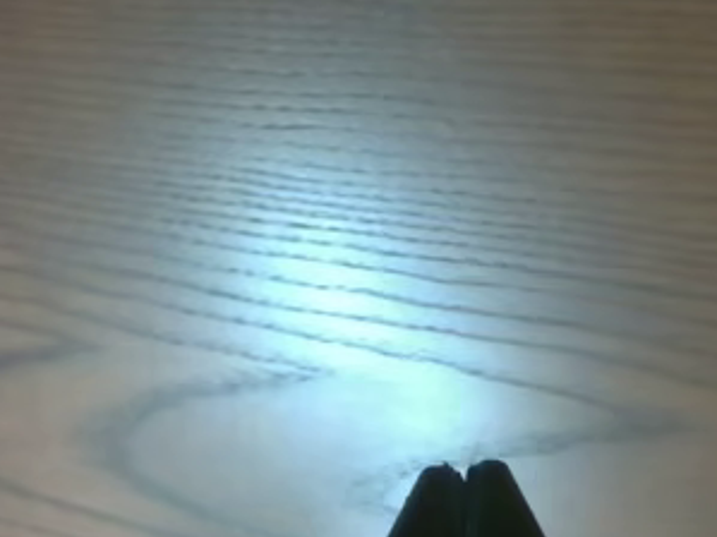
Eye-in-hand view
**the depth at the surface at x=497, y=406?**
242 mm

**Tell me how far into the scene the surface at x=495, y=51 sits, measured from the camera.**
199 mm

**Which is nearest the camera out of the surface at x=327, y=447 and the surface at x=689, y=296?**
The surface at x=689, y=296

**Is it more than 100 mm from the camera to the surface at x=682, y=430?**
Yes

